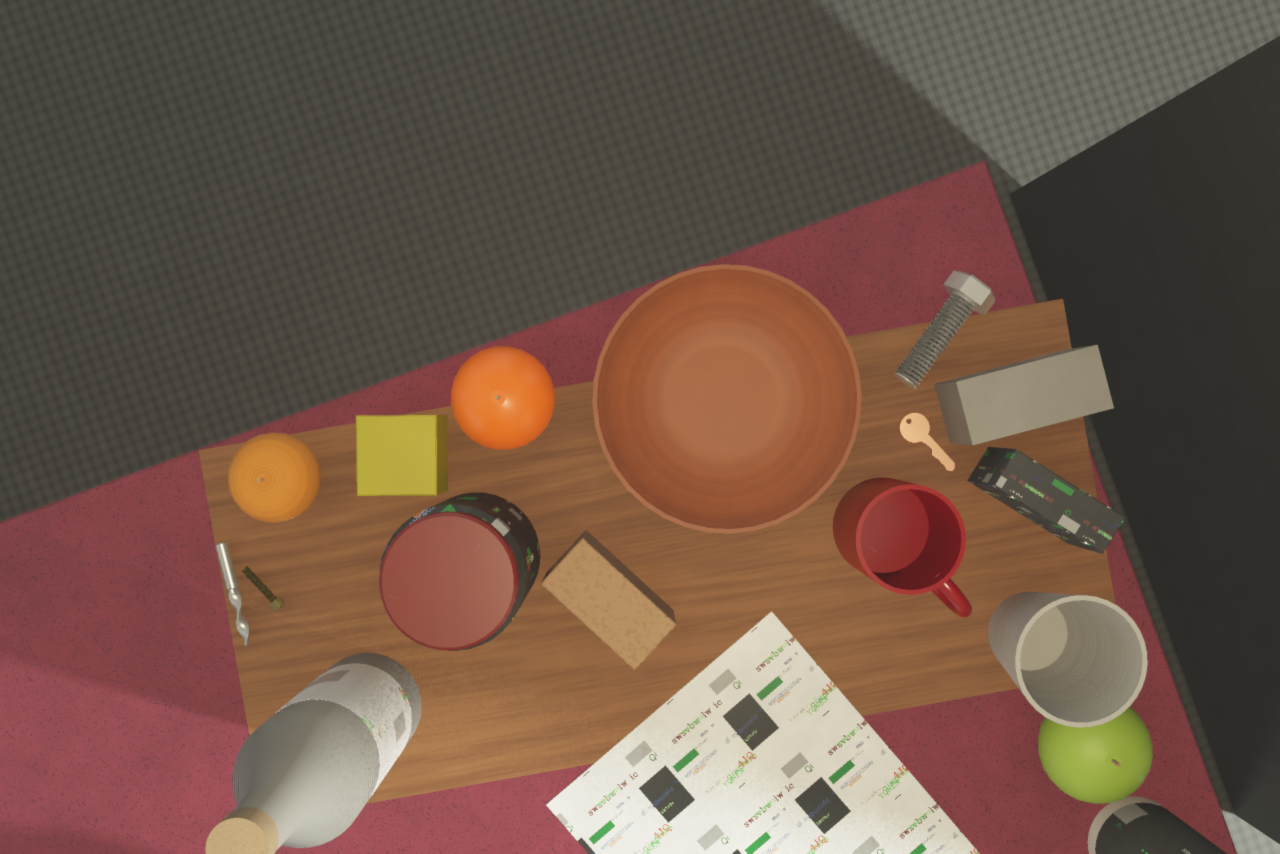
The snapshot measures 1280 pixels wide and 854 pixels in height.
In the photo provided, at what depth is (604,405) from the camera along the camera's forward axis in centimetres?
88.0

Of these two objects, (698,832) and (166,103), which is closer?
(698,832)

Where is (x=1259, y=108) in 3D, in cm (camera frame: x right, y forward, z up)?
(46.2, 96.3, 23.8)

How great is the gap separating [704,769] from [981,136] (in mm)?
946

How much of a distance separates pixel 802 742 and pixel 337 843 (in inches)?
13.25

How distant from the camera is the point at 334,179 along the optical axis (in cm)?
155.0

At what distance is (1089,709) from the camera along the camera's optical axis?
826 millimetres

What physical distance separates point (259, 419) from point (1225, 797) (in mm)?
1253

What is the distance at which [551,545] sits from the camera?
91.2 cm

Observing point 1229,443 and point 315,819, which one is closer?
point 315,819

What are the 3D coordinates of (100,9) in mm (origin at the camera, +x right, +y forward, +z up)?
(-646, 1546, 500)

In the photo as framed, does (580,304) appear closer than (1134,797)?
No

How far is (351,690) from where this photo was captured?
79.8 centimetres

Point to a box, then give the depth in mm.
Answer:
(610, 599), 848 mm

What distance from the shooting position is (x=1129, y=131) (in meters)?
1.184

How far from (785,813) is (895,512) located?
227 millimetres

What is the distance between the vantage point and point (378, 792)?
0.913m

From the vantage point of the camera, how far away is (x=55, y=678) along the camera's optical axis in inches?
35.86
